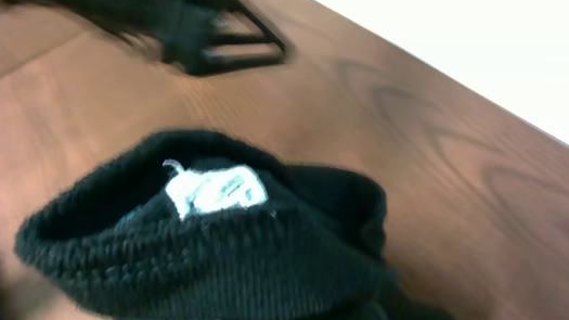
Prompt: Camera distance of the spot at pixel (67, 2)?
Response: Around 8.7 inches.

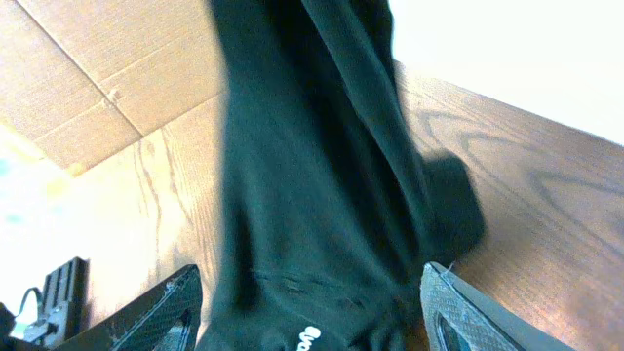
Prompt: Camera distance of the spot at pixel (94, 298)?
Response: Around 19.8 inches.

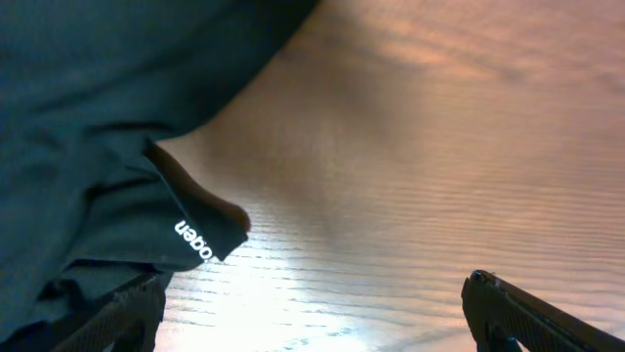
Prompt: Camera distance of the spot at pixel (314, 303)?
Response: Around 8.5 inches.

